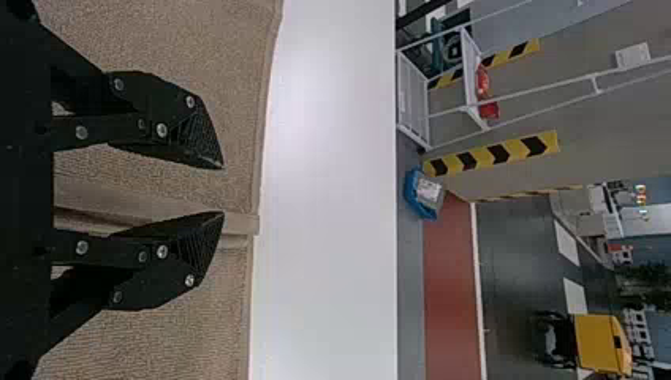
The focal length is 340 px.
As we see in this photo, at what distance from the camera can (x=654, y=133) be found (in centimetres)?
165.9

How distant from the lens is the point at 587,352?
11.829 feet

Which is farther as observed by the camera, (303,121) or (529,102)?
(529,102)

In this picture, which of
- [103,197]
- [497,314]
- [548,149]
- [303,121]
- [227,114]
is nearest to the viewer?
[103,197]

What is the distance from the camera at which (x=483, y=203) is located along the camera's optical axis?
3.247 meters

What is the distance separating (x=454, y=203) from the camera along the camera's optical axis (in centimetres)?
270.8

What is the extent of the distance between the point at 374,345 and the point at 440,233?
2154mm

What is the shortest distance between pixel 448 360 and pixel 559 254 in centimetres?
468.9

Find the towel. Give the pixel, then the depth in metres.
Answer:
(182, 48), 0.245 metres

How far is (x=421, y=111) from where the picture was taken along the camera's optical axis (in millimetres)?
2307

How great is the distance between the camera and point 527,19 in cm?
210.4

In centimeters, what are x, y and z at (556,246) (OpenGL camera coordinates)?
(359.0, -96.1, -568.1)

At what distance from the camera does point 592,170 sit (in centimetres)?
207.5

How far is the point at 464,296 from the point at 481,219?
2.833 feet

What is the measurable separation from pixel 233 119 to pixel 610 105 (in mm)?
2026

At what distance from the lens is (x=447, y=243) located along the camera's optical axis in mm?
2483

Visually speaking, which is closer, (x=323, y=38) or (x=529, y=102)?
(x=323, y=38)

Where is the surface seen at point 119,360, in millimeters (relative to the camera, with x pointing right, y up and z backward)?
(-126, -98, -193)
